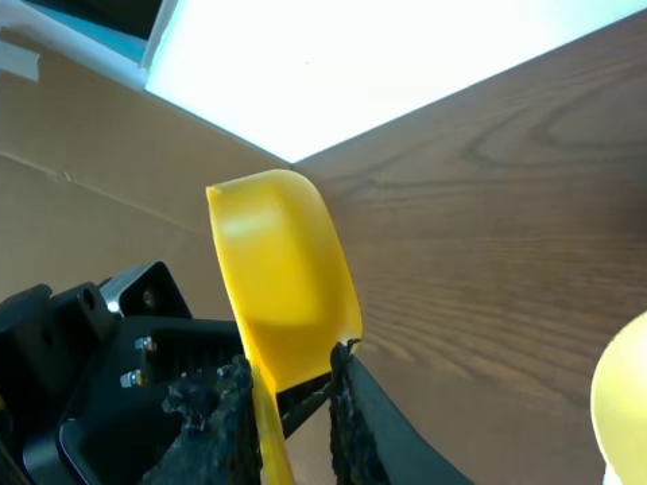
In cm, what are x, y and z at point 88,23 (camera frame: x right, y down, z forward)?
(-44.0, -41.0, 76.9)

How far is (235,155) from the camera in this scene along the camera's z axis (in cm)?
93.4

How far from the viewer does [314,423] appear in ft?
1.91

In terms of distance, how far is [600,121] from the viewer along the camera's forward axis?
409mm

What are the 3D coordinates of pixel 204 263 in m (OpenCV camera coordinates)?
(-0.250, 0.044, 0.893)

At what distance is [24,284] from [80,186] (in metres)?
0.20

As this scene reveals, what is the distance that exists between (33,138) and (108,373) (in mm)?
811

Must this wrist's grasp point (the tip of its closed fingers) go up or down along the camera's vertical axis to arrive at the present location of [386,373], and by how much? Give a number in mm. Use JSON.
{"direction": "down", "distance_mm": 116}

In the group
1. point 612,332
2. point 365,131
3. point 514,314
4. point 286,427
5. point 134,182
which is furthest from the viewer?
point 134,182

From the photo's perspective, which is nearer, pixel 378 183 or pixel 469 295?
pixel 469 295

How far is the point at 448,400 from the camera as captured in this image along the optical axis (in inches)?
16.87

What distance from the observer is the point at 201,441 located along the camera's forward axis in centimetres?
6.6

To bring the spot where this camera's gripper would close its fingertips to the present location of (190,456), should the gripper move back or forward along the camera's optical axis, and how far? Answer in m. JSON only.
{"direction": "back", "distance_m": 0.033}

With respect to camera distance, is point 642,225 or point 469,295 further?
point 469,295

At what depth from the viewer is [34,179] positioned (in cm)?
74.3

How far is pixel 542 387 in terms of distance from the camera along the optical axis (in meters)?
0.36

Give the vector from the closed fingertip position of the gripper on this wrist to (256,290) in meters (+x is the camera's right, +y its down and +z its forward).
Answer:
(-0.006, -0.023, 0.009)

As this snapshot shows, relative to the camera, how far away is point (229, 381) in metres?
0.09

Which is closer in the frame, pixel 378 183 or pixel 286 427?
pixel 286 427

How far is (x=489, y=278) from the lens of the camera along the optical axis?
1.451 ft

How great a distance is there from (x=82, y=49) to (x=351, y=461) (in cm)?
95.7

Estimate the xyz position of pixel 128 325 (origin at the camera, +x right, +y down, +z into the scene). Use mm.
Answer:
(-70, 30, 151)

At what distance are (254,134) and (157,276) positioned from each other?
0.76 m

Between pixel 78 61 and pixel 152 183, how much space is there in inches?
10.64

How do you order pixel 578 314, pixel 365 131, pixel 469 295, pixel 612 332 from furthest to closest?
pixel 365 131
pixel 469 295
pixel 578 314
pixel 612 332

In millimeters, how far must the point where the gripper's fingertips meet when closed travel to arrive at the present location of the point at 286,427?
37

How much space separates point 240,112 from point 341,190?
0.27 m
